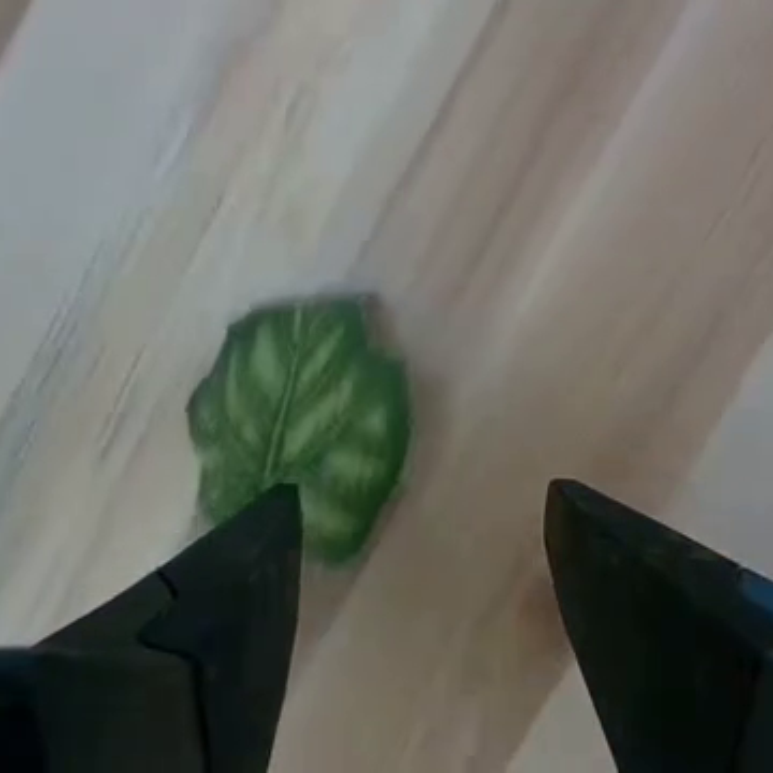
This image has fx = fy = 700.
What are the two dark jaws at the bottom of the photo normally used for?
gripping and picking up objects
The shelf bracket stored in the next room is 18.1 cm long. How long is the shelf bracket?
18.1 cm
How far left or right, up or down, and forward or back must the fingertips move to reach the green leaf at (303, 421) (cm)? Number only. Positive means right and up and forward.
-2.0, 0.6, 2.3
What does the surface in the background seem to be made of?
wood, or a wood-look material
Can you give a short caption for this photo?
Gripper above a green leaf
